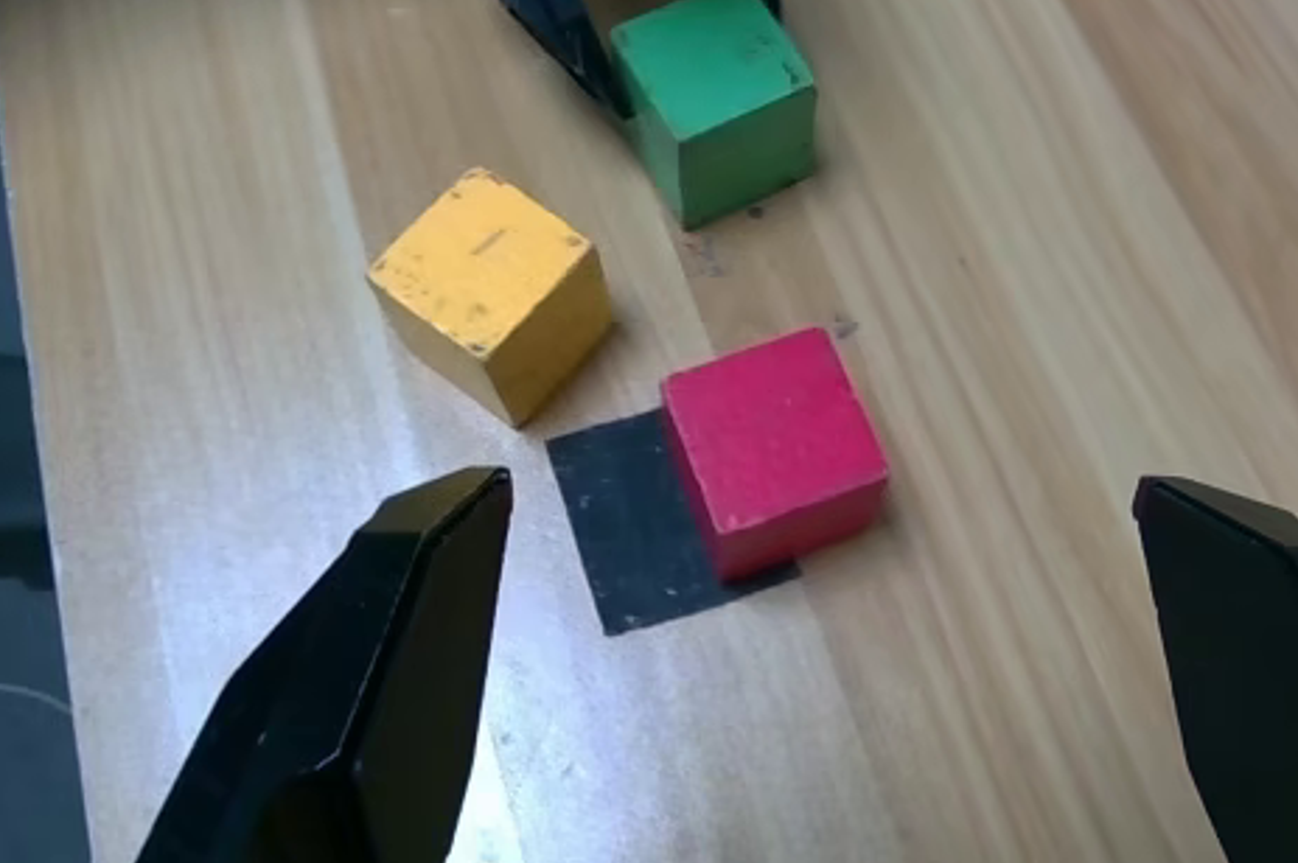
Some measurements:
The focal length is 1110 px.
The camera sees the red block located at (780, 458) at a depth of 23.7 cm.
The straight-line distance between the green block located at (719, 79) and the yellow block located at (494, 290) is 8.0 cm.
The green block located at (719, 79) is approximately 4.8 cm in width.
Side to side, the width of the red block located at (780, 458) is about 4.2 cm.
